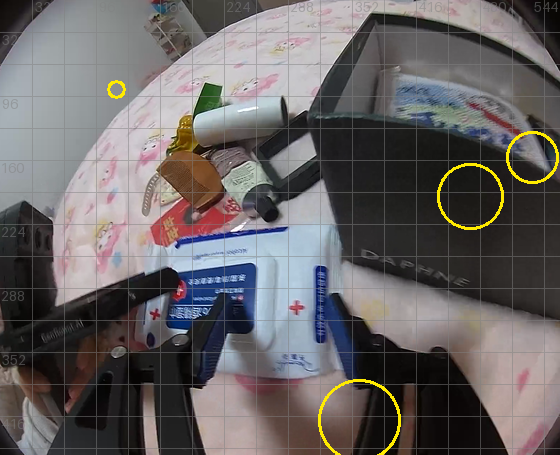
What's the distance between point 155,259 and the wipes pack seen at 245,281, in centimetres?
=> 9.9 cm
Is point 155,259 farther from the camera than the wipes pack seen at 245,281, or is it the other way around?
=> point 155,259
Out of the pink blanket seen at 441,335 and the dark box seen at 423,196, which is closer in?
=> the dark box
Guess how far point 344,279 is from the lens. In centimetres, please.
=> 13.3 cm
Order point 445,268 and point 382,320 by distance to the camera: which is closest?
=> point 445,268
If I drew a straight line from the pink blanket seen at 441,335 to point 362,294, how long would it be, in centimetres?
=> 5.9 cm
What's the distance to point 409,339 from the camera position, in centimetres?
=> 9.8 cm
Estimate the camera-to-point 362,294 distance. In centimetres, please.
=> 12.4 cm
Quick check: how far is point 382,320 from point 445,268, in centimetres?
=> 4.8 cm
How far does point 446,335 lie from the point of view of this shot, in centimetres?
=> 8.9 cm
